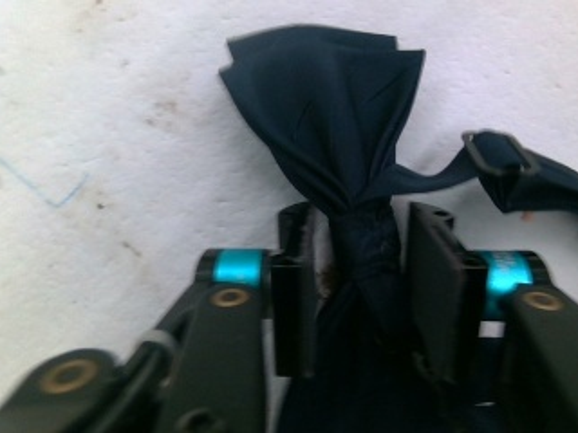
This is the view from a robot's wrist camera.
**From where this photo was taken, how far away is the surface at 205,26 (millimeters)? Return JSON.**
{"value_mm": 121}

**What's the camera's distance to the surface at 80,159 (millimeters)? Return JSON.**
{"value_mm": 122}

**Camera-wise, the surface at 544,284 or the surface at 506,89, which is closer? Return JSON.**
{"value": "surface at 544,284"}

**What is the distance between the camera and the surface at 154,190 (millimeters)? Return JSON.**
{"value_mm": 119}

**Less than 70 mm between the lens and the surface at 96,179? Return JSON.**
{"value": false}

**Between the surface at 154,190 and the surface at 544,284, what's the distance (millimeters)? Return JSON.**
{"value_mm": 102}

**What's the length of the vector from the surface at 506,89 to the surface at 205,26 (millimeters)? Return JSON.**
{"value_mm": 93}

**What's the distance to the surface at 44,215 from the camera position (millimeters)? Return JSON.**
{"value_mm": 122}

